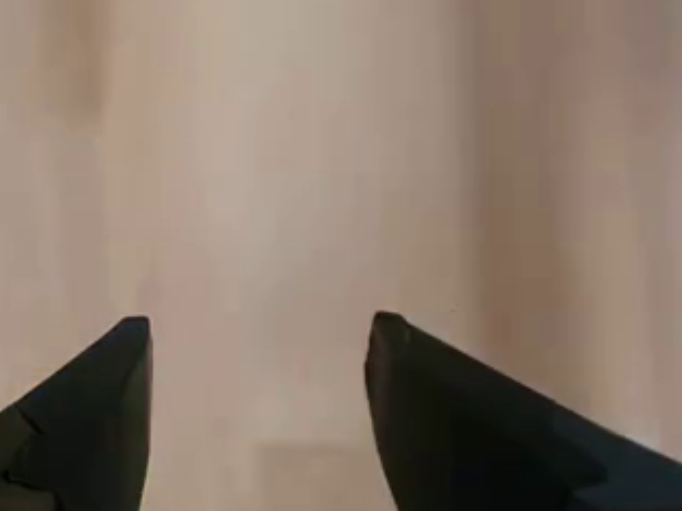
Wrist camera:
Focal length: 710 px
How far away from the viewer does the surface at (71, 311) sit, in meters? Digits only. 0.222
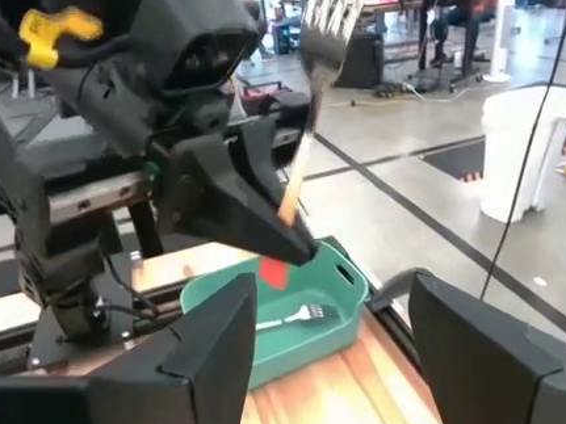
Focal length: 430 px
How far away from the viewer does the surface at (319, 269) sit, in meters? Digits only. 0.585
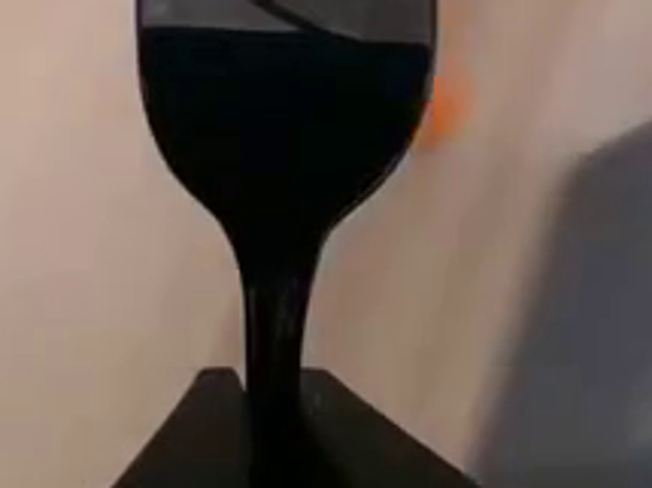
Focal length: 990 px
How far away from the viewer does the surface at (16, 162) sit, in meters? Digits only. 0.211
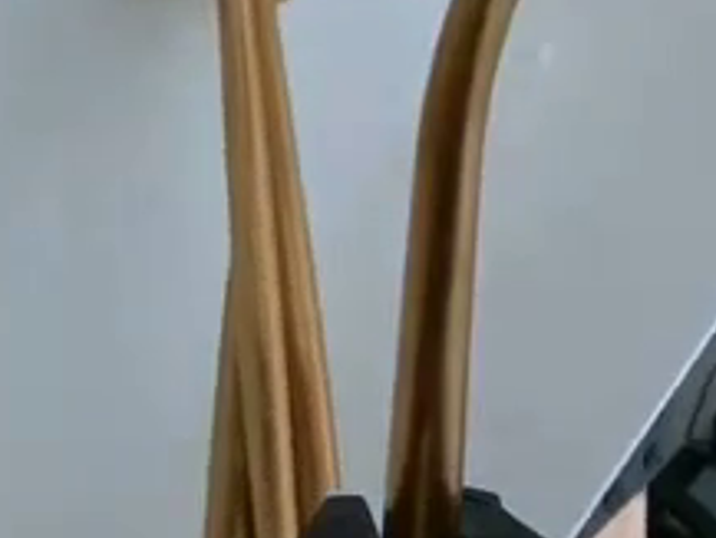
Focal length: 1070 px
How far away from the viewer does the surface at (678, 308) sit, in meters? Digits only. 0.177
